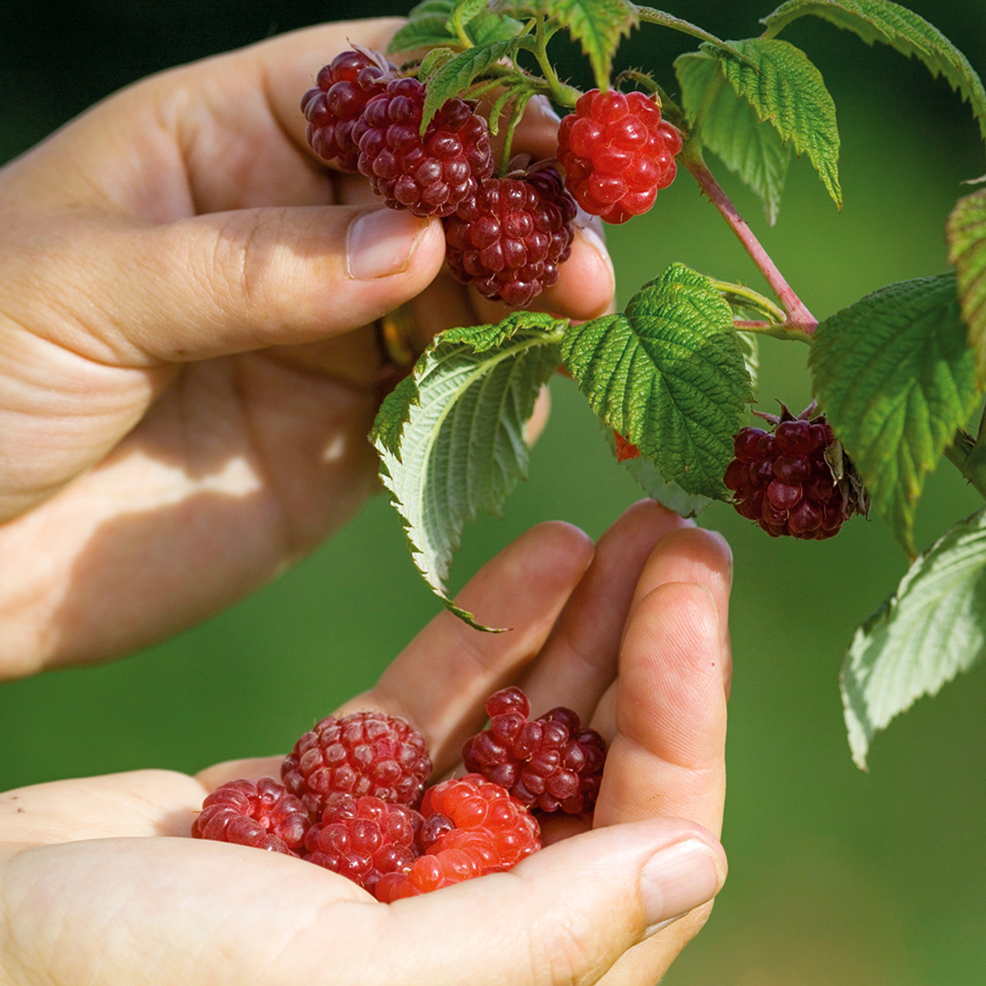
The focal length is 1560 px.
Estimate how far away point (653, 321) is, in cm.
21.4
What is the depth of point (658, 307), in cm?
21.5
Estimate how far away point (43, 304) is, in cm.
26.2
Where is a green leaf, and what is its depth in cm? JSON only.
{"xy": [461, 431], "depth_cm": 25.1}
